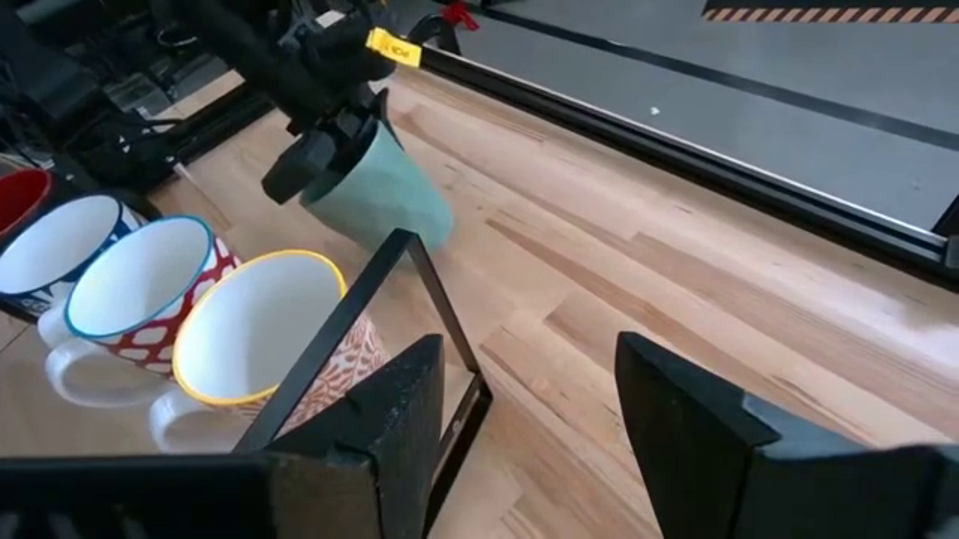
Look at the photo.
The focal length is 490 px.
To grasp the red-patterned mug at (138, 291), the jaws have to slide left.
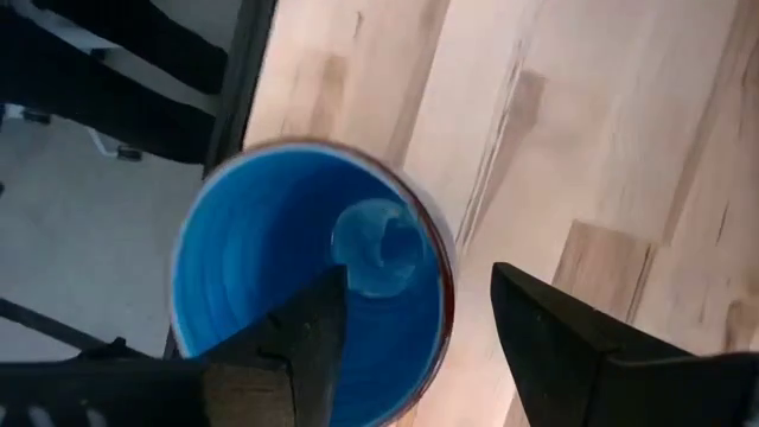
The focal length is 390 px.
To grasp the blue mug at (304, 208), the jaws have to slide left.
